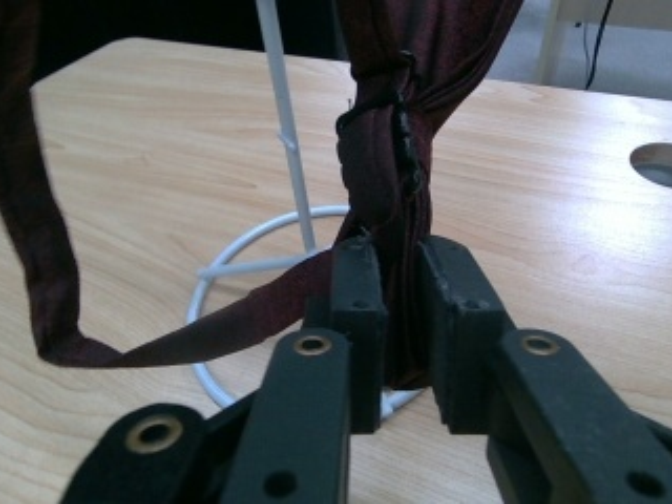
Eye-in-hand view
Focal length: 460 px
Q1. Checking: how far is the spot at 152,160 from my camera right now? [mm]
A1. About 338 mm

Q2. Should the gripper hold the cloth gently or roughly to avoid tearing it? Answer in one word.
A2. Gently

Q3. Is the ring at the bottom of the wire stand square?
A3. No, it's round.

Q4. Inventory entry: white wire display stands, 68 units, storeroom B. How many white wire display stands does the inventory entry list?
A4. 68 units

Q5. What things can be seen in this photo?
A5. A dark gripper, dark reddish cloth with a trailing strap, a white wire stand, and a table with a hole in it.

